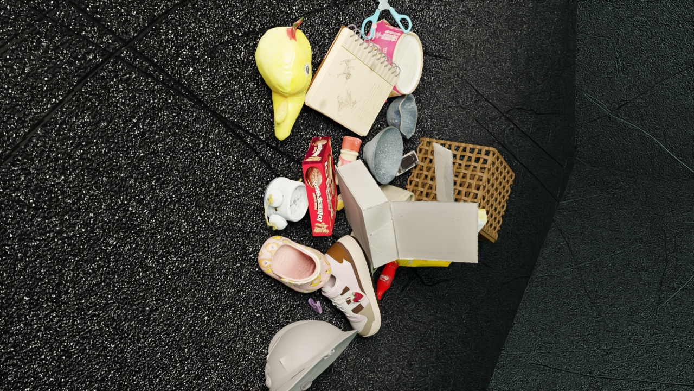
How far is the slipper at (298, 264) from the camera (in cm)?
99.0
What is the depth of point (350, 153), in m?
1.071
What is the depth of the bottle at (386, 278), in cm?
136.7
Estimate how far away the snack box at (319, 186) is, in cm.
98.5
